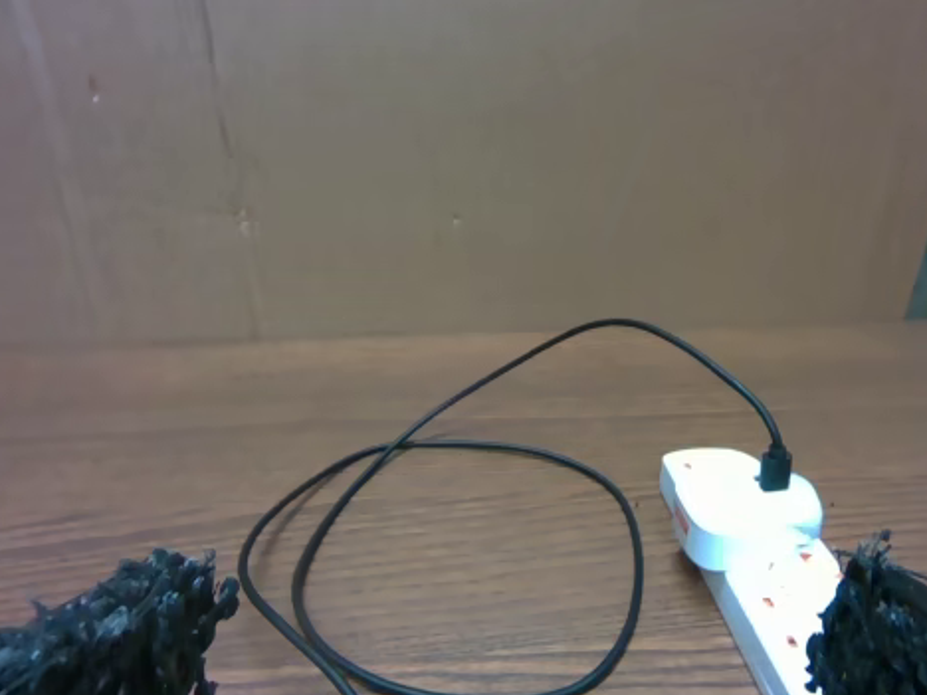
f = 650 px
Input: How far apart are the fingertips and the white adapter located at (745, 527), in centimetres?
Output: 24 centimetres
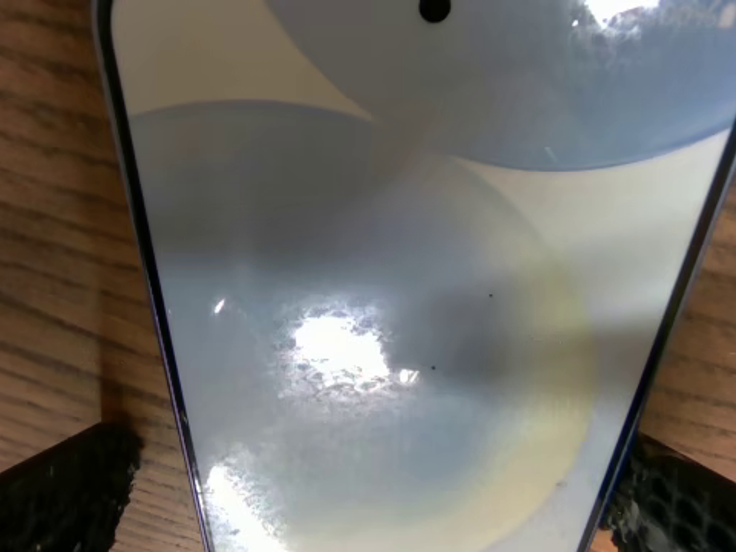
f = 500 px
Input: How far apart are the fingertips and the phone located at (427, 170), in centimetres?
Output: 6 centimetres
